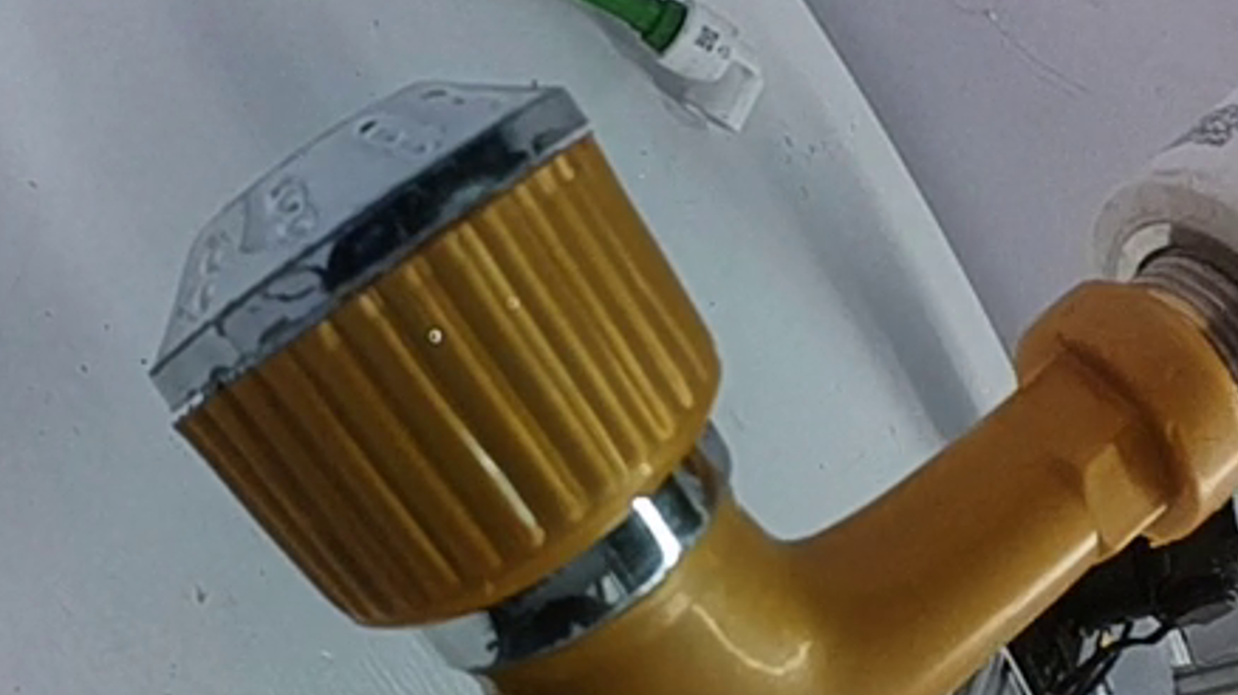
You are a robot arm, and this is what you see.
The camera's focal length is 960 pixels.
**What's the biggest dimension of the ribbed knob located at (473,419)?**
0.03 metres.

